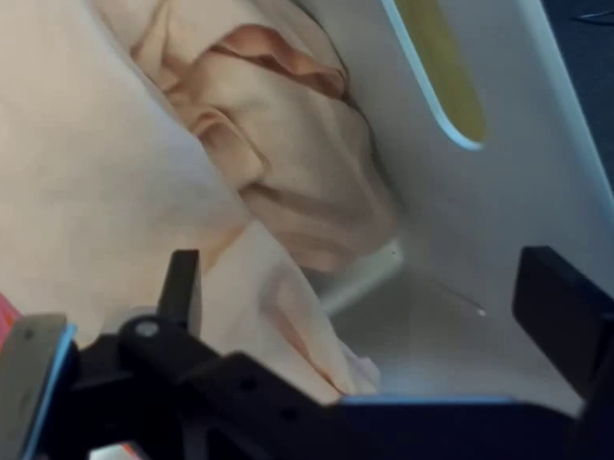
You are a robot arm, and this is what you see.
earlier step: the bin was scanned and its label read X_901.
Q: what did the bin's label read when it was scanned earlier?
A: the bin's label read X_901.
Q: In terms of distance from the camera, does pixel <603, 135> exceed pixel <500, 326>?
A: Yes.
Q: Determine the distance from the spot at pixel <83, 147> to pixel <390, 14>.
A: 12.1 cm.
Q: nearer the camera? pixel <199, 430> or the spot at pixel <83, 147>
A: Pixel <199, 430>.
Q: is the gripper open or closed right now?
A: it's open
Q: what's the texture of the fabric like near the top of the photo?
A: soft, wrinkled and bunched up
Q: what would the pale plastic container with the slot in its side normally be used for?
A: it's normally used for holding or carrying things.
